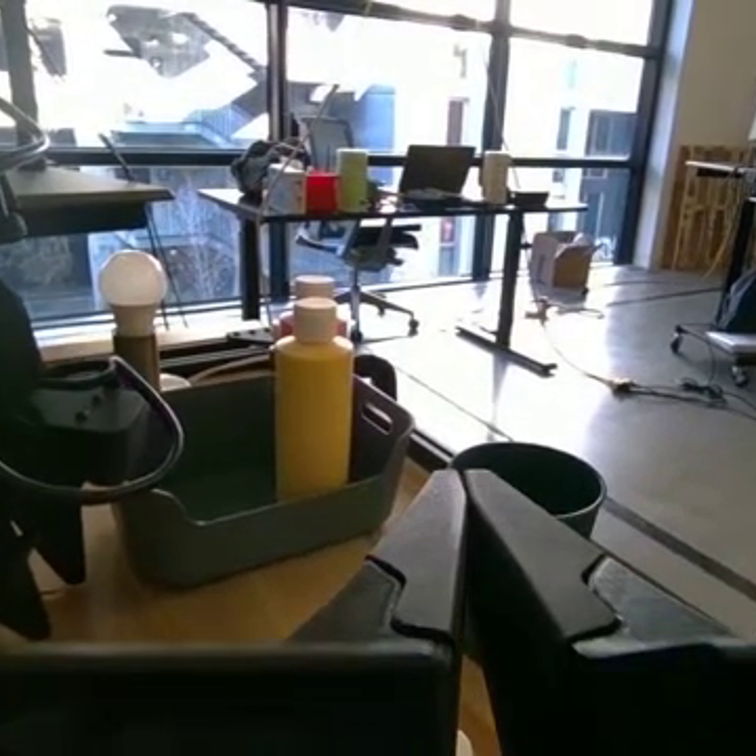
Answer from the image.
The yellow bottle measures 4.9 cm across.
The span of the yellow bottle along its longest direction is 13.1 cm.
By my estimate, the yellow bottle is 41.9 cm from the camera.
